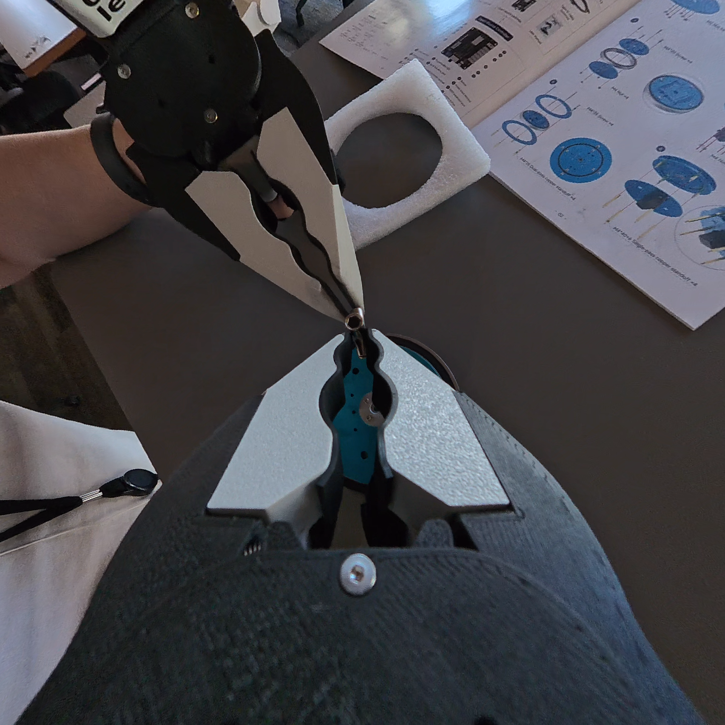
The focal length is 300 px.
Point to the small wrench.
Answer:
(361, 349)

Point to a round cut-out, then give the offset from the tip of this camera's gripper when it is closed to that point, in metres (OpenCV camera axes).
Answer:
(404, 157), offset (0.036, -0.156, 0.098)

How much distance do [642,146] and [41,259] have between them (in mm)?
513

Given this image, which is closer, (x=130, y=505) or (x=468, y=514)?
(x=468, y=514)

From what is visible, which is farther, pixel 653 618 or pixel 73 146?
pixel 73 146

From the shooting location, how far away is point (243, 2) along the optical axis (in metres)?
0.914

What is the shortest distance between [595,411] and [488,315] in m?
0.083

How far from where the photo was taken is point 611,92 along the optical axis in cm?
22.8

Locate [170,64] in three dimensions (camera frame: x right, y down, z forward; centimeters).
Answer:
(-8.6, -13.4, 13.7)

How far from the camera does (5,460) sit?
24.1cm

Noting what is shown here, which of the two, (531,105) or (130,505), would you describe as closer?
(531,105)

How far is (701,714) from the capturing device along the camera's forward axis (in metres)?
0.134

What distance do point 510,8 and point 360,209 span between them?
21.8cm

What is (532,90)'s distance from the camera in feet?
0.797

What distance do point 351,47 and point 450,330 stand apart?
0.308 meters

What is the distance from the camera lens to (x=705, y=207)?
0.194 meters

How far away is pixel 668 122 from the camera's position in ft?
0.703

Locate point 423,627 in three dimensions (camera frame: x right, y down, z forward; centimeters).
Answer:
(0.9, 3.9, 4.4)

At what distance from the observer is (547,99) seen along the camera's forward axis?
0.237 m
